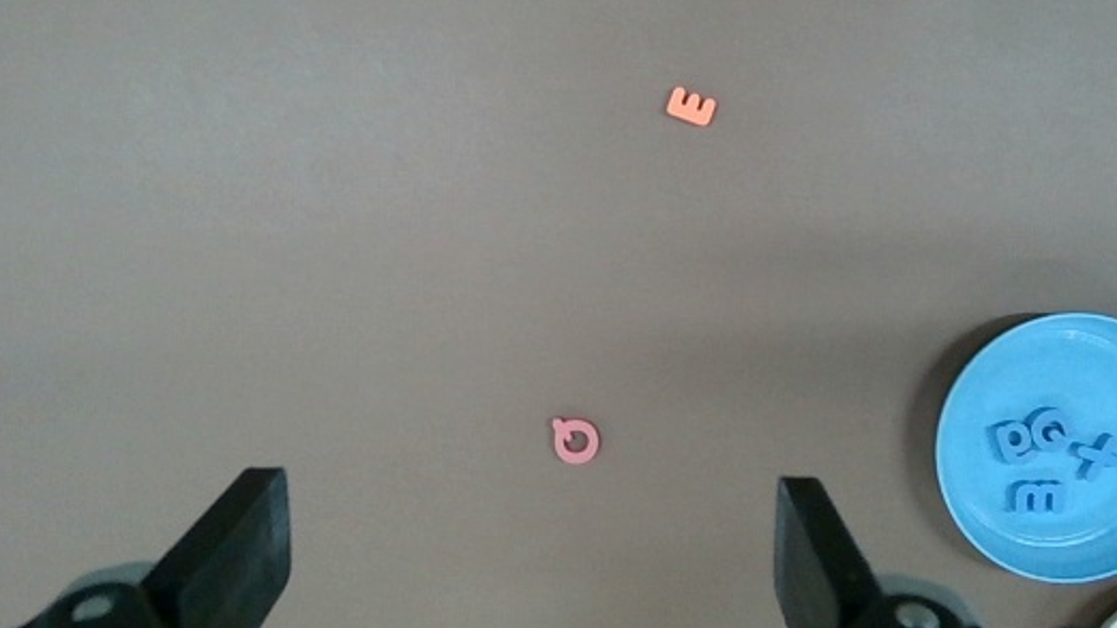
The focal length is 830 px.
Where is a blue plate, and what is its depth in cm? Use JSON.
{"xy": [1073, 438], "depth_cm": 61.3}
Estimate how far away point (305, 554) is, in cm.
62.0
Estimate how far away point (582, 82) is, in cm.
60.8
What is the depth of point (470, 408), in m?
0.617
